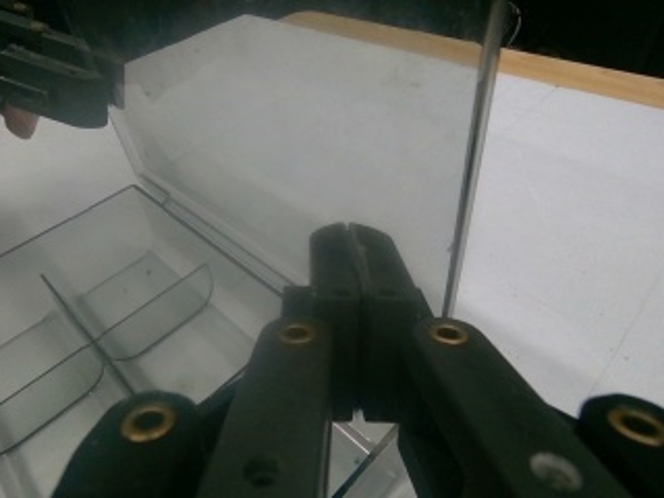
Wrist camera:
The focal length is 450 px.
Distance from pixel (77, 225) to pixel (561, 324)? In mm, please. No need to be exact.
232 mm
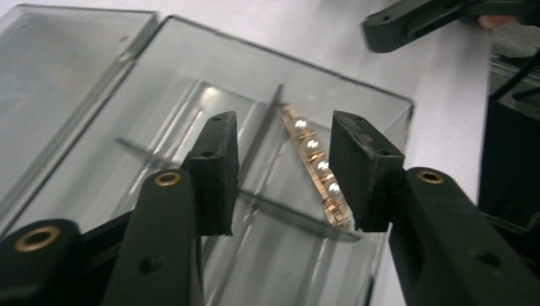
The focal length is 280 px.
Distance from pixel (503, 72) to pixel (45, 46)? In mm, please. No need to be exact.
1330 mm
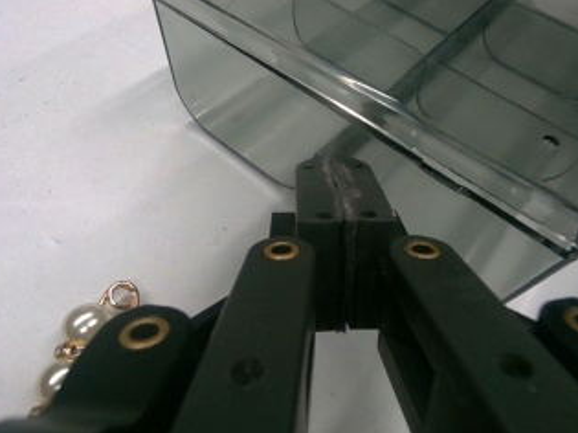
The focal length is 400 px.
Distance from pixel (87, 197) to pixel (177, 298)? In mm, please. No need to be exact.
46 mm
